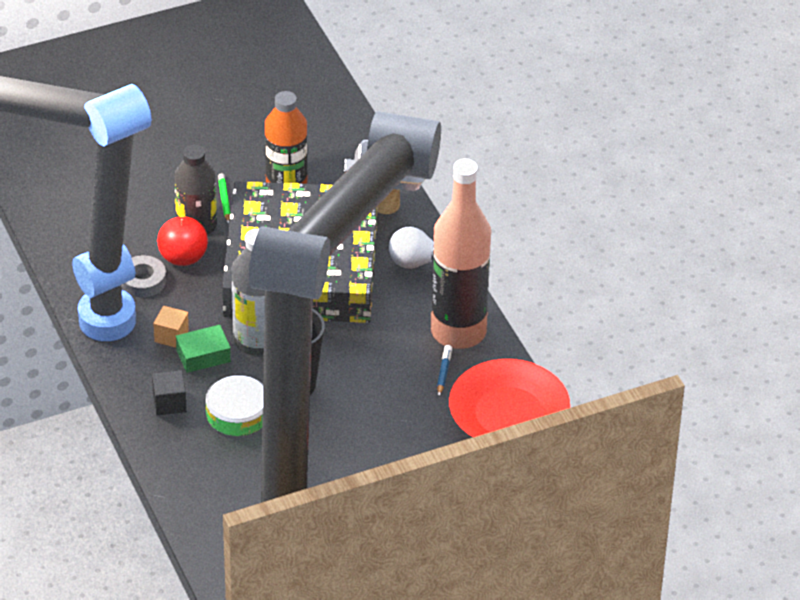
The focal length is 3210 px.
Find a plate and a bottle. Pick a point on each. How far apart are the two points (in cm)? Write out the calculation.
Plate: pixel (505, 395), depth: about 431.4 cm
Bottle: pixel (196, 188), depth: about 446.1 cm
Gap in the image plane: about 51.0 cm
Depth gap = 446.1 - 431.4 = 14.7 cm
Distance = sqrt(gap in the image plane^2 + depth gap^2) = sqrt(51.0^2 + 14.7^2) = 53.1 cm
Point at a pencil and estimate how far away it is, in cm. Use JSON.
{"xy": [224, 196], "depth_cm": 457.6}
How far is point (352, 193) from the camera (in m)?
3.749
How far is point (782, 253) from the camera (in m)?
5.691
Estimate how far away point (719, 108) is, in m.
5.963
